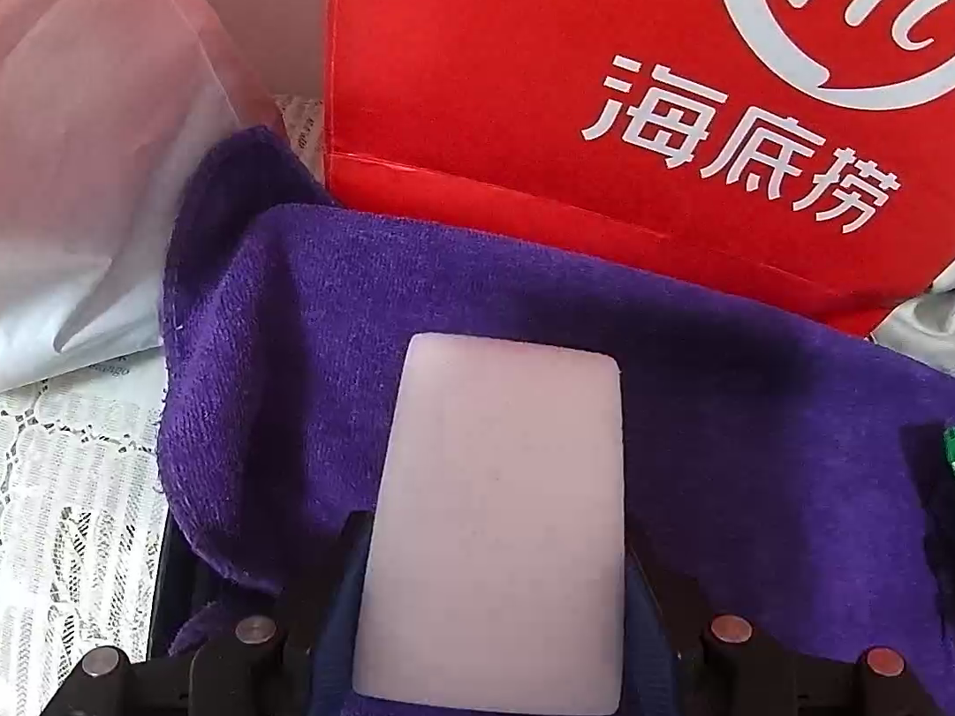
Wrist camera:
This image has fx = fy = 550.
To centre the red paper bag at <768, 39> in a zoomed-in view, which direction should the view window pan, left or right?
right
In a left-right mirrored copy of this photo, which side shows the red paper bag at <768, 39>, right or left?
left
